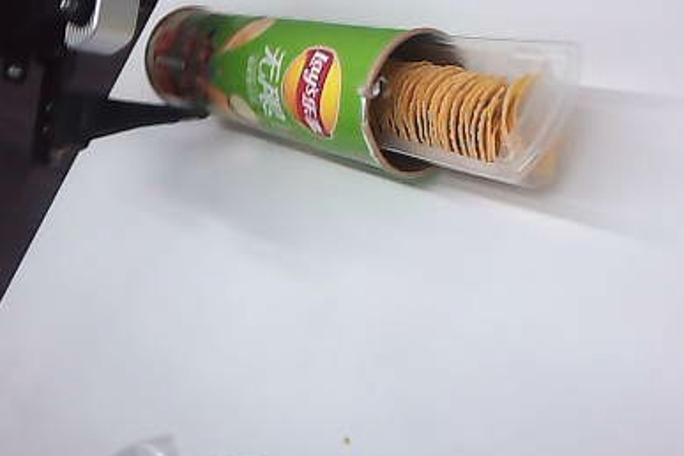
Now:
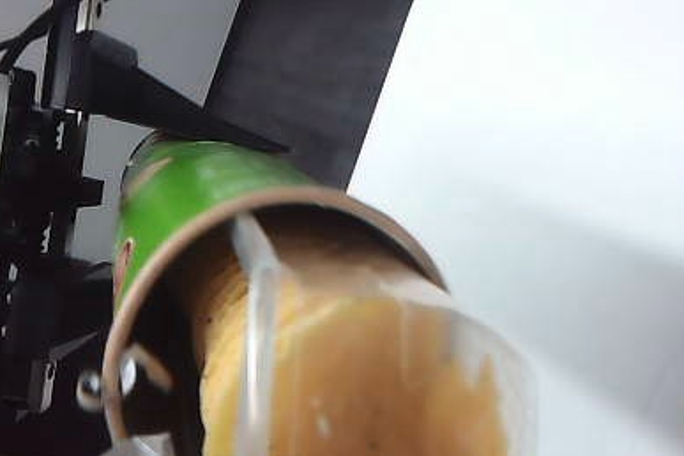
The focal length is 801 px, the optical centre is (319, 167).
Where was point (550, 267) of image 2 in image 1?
[281, 203]
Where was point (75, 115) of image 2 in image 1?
moved
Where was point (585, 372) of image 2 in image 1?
[307, 284]
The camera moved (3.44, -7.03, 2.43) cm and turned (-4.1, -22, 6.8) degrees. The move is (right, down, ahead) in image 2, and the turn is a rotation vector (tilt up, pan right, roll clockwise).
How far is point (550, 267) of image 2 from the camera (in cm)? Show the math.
Same point in image 1: (281, 203)
Lens distortion: small
With the camera's turn undone = (281, 203) rotated by (4.1, 22, -6.8) degrees = (600, 131)
Shift in y = 131 - 267 = -136 px
Pixels from centre = 131 - 167 = -36 px
Depth = (focal length · move down - pixels from centre · move ahead) / shift = (801 · (-7.03) - (-36) · 2.43) / (-136) = (-5631.03 - (-87.48)) / (-136) = -5543.55 / (-136) = 40.8 cm
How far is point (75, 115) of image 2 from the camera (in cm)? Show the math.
Same point in image 1: it moved, so can't triangulate
Estimated depth ≈ 29.1 cm
